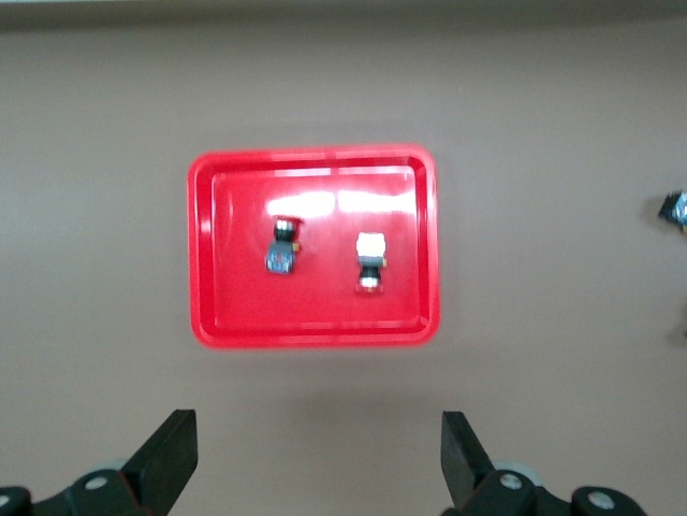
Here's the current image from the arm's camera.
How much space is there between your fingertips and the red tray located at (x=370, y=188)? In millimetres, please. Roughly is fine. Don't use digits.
four hundred forty-one millimetres

